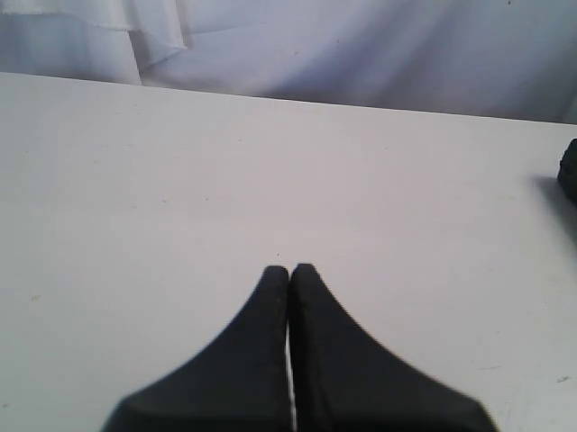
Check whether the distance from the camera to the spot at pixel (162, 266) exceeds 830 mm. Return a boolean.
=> False
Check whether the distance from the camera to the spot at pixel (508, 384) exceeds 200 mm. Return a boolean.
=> True
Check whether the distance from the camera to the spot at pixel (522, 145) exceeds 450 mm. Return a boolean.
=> True
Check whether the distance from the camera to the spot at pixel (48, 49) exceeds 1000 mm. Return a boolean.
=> False
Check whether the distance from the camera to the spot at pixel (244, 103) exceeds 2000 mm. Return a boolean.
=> False
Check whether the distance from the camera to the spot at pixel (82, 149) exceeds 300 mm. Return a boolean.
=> True
